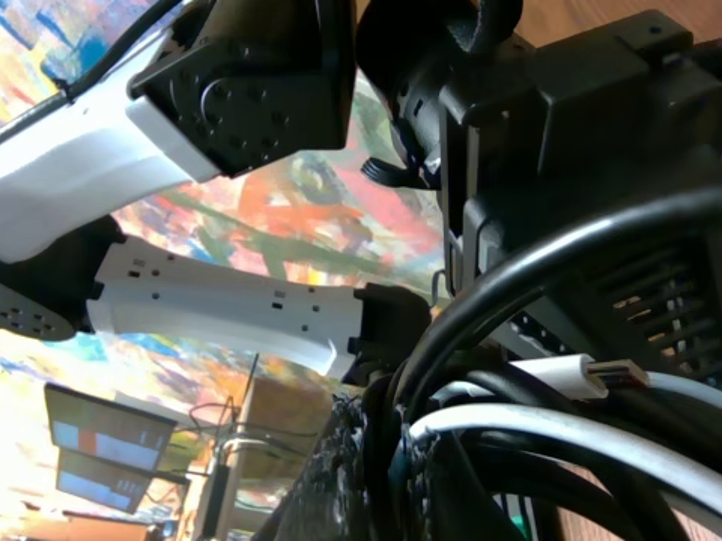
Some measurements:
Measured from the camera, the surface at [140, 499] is 2034 mm away.
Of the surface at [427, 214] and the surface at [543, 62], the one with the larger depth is the surface at [427, 214].
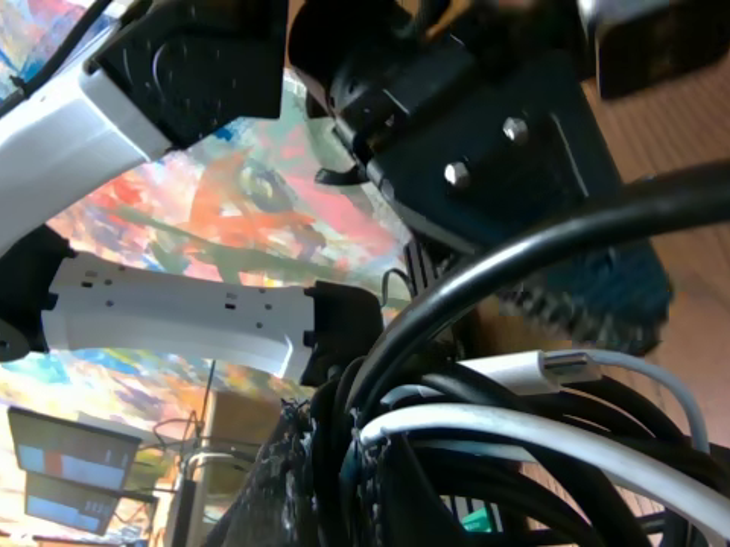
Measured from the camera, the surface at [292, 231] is 1100 mm away.
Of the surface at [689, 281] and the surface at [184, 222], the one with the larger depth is the surface at [184, 222].
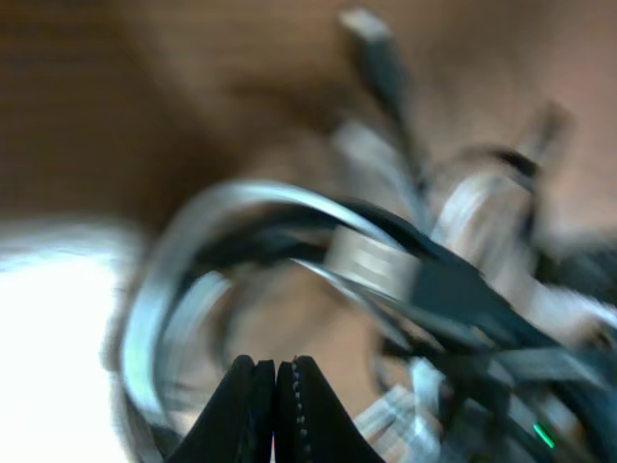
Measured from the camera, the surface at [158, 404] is 135 mm away.
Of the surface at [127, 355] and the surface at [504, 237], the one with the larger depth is the surface at [504, 237].
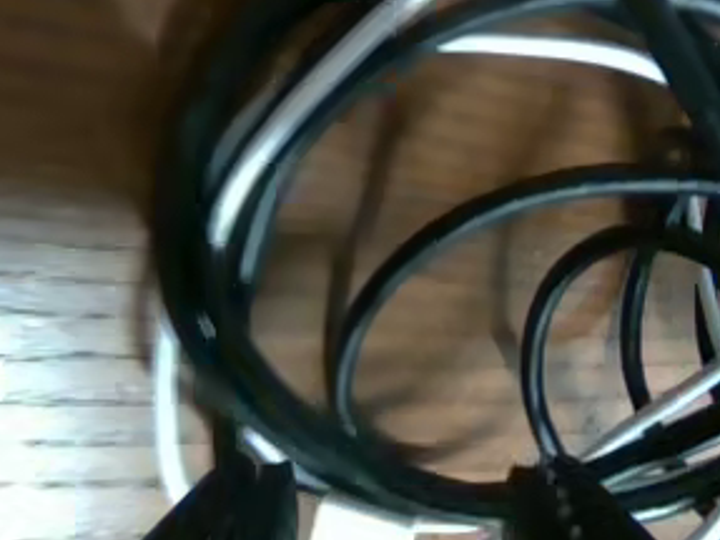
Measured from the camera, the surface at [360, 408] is 154 mm away.
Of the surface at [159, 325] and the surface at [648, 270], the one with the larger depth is the surface at [648, 270].
